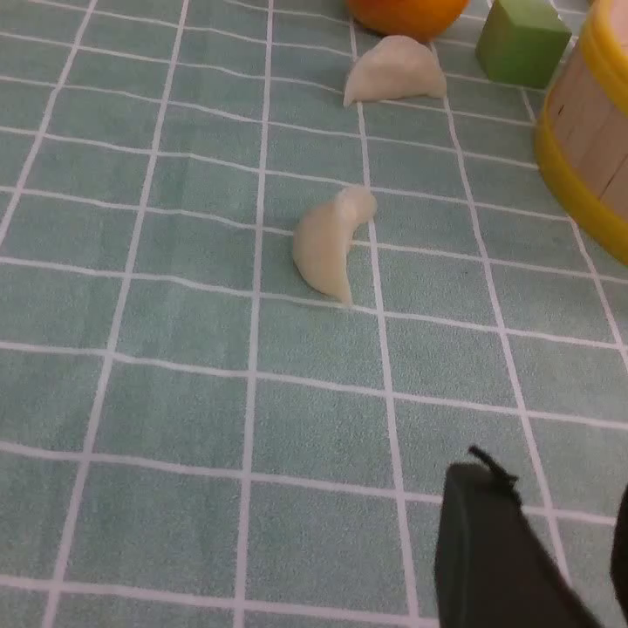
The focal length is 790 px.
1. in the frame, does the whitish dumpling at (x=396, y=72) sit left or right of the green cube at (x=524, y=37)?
Left.
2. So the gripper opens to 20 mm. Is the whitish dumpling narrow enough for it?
No.
